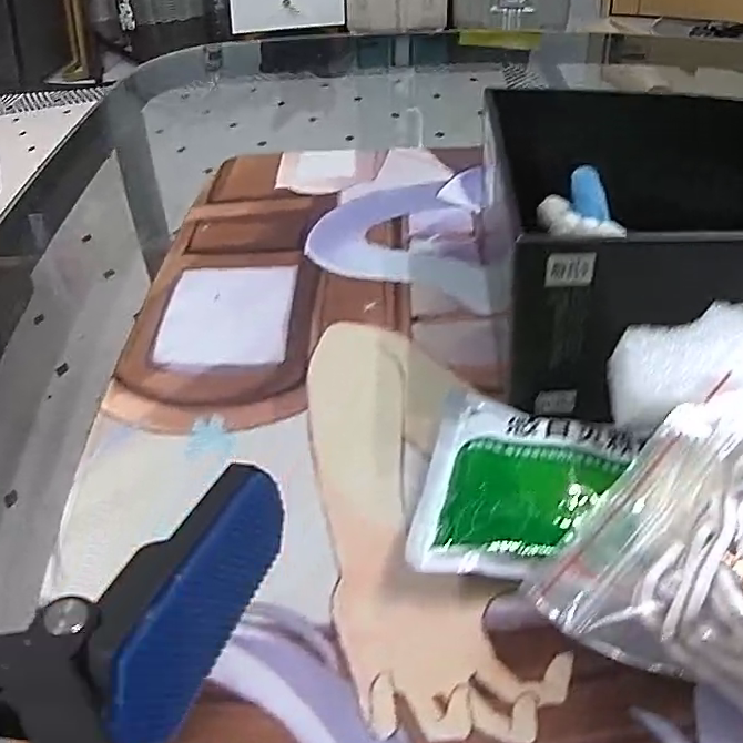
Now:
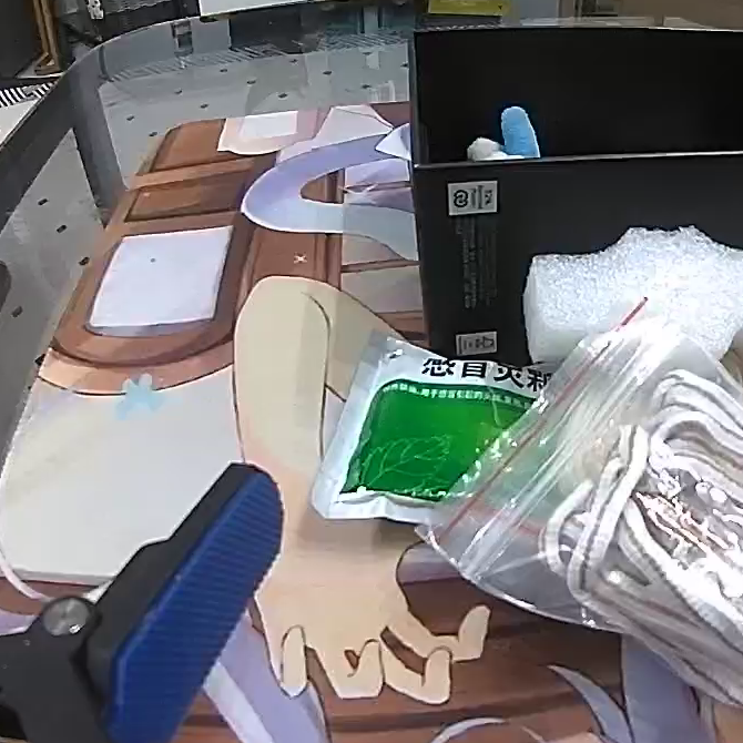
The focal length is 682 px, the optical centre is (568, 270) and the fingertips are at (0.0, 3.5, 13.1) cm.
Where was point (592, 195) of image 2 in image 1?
[680, 270]
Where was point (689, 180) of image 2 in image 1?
out of view
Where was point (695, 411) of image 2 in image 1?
out of view
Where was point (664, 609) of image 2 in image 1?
out of view
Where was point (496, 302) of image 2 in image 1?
[578, 364]
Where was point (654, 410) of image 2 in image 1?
[739, 478]
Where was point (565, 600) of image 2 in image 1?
[654, 651]
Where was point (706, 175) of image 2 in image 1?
out of view
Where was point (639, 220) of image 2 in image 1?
[722, 294]
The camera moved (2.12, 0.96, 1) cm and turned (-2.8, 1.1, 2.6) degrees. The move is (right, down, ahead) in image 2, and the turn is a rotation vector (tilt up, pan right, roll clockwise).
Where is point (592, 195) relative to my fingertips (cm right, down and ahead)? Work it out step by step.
Match in image 1: (680, 270)
Lens distortion: small
With the camera's turn undone = (680, 270) rotated by (2.8, -1.1, -2.6) degrees = (666, 232)
Shift in x = 666 − 592 = 74 px
Pixels from centre = 666 − 568 = 98 px
Depth = (focal length × move right − pixels from centre × move ahead) ÷ shift = (682 × 2.12 − 98 × 1) ÷ 74 = (1445.84 − 98) ÷ 74 = 1347.84 ÷ 74 = 18.2 cm
Right of the camera = (x − centre x) × depth ÷ focal length = (592 − 568) × 18.2 ÷ 682 = 0.6 cm
Down from the camera = (y − centre y) × depth ÷ focal length = (195 − 270) × 18.2 ÷ 682 = -2.0 cm
From the fingertips = (right, down, depth) − fingertips = (0.6, -2.0, 18.2) − (0.0, 3.5, 13.1) = (0.6, -5.5, 5.1) cm
Between the fingers? no
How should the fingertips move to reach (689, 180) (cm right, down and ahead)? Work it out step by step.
Match in image 1: out of view, so can't triangulate
Depth by eye ≈ 18.0 cm
Right of the camera = (x − centre x) × depth ÷ focal length = (689 − 568) × 18.0 ÷ 682 = 3.2 cm
Down from the camera = (y − centre y) × depth ÷ focal length = (180 − 270) × 18.0 ÷ 682 = -2.4 cm
From the fingertips = (right, down, depth) − fingertips = (3.2, -2.4, 18.0) − (0.0, 3.5, 13.1) = (3.2, -5.9, 4.9) cm
Between the fingers? no
